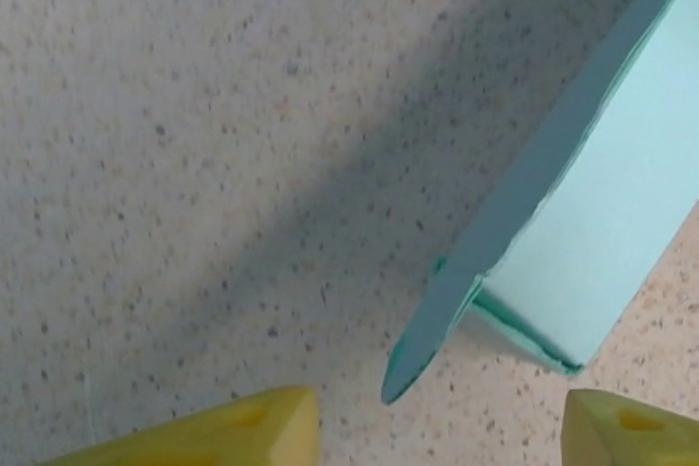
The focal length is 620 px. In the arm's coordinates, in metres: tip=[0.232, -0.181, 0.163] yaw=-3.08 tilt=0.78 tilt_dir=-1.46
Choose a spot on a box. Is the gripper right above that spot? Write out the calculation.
Box: at (671, 128)
Spot straight below the gripper: (457, 401)
Gap right in the image ≈ 0.054 m
Gap up in the image ≈ 0.066 m
Image right, in the arm's axes = (cos(yaw), sin(yaw)) = (cos(-3.08), sin(-3.08)) = (-0.998, -0.062)
Image up, in the arm's axes = (-sin(yaw), cos(yaw)) = (0.062, -0.998)
Move = gap right × image right + gap up × image up = 0.054 × (-0.998, -0.062) + 0.066 × (0.062, -0.998) = (-0.050, -0.069) m
New position = tip + move = (0.232, -0.181) + (-0.050, -0.069) = (0.182, -0.250) m
Distance to move = √((-0.050)² + (-0.069)²) = 0.085 m
Lined up (within 0.02 m)? 0.085 ≥ 0.02, so no
